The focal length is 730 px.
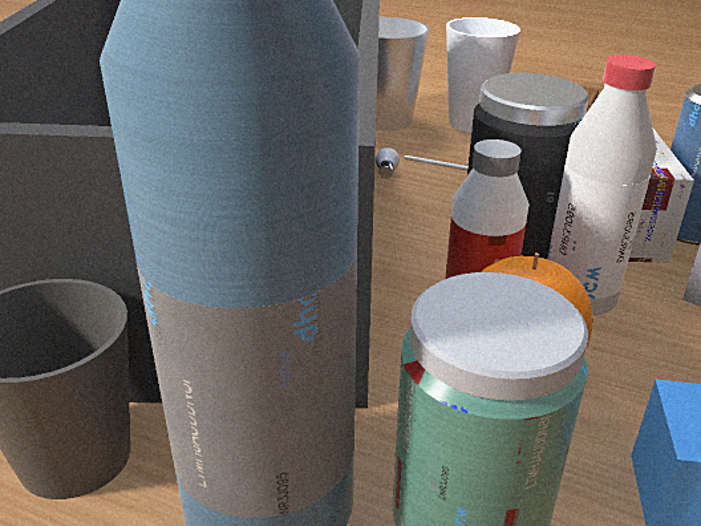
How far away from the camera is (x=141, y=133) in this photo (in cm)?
23.8

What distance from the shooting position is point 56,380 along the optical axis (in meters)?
0.33

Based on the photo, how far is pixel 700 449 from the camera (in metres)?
0.34

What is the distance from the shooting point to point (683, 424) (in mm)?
350

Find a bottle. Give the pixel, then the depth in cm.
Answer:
[606,182], 47.1 cm

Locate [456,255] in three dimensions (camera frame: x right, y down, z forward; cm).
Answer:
(7.2, -0.5, 49.8)

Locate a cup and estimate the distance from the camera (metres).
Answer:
(59, 409), 0.343 metres

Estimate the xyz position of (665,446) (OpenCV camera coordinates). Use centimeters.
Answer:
(15.5, 9.1, 35.0)

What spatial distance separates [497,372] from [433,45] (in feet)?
3.00

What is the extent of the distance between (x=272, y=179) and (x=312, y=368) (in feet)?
0.28

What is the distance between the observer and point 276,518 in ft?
1.07

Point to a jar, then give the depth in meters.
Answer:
(485,420), 0.284 meters

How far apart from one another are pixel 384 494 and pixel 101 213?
8.14 inches

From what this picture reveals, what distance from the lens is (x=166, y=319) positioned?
10.98 inches

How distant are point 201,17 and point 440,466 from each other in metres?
0.20

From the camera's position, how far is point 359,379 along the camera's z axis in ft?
1.41

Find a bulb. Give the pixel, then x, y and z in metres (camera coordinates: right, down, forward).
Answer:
[387, 162], at (0.035, -0.096, 0.705)

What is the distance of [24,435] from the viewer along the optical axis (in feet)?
1.14
